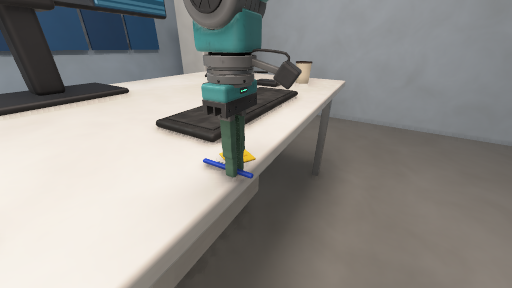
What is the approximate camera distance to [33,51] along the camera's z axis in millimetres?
689

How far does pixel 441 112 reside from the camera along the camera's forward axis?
2.313 meters

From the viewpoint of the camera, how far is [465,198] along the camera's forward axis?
1379 millimetres

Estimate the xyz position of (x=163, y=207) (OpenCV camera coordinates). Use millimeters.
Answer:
(-125, 86, 274)

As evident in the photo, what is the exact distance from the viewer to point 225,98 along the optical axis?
0.806 feet

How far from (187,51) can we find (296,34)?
1.484 meters

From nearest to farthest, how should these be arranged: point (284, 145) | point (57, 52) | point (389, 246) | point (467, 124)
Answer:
point (284, 145) < point (389, 246) < point (57, 52) < point (467, 124)

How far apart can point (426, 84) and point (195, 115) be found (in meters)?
2.783

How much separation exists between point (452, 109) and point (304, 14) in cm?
206.2

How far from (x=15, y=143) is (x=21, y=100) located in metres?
0.374

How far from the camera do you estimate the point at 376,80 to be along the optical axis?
98.54 inches

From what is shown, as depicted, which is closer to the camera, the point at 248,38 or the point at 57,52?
the point at 248,38

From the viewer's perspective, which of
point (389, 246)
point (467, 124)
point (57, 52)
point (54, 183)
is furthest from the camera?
point (467, 124)

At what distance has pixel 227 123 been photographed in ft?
0.936

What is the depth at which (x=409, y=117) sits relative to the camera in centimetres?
247.9

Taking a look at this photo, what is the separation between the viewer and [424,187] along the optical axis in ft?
4.863

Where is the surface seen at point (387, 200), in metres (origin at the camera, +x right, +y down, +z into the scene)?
(0.879, 0.378, 1.351)

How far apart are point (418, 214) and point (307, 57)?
226.8 cm

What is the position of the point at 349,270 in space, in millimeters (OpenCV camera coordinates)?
(428, 578, 924)

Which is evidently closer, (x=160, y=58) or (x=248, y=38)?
(x=248, y=38)

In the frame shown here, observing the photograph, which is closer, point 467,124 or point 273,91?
point 273,91

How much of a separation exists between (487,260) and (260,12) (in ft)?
4.967

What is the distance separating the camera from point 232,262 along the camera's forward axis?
951mm
